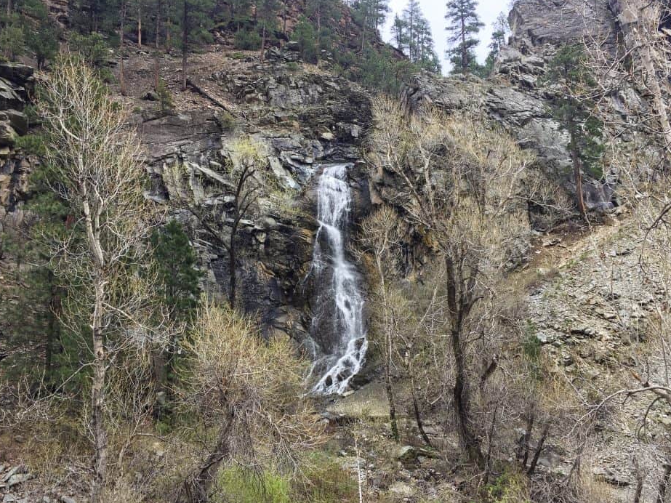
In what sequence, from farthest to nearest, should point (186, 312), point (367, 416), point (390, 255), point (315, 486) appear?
point (390, 255), point (367, 416), point (186, 312), point (315, 486)

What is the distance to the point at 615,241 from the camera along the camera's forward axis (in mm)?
23526

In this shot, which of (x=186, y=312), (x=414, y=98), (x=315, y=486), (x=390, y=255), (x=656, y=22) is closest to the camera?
(x=656, y=22)

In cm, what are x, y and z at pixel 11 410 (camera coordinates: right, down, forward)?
(-992, 487, 1325)

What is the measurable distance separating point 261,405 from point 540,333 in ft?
49.1

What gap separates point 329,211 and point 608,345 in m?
16.5

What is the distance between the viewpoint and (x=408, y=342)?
1626cm

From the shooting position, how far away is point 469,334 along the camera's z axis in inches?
463

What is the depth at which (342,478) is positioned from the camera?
1321 cm

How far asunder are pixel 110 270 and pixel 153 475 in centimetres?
526

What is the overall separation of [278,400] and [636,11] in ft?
42.3

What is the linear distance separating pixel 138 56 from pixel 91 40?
18.1m

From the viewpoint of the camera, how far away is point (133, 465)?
37.8ft

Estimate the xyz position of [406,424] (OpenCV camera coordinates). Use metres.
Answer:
(2.93, 7.13, 18.18)

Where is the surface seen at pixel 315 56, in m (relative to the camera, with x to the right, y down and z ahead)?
(-2.10, -19.94, 44.58)

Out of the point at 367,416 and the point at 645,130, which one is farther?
the point at 367,416

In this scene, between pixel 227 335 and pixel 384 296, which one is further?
pixel 384 296

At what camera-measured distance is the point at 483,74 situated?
46374 mm

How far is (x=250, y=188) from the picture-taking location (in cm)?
2579

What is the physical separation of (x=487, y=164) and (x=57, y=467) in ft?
52.4

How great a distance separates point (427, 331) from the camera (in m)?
17.1

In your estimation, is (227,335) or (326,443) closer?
(227,335)

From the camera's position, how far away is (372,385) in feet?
71.2
